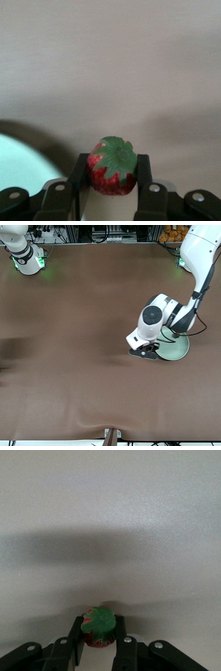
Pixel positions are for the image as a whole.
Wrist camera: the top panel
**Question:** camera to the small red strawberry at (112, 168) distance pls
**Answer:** Approximately 13.3cm.

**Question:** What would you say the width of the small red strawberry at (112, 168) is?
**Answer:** Approximately 2.7cm.

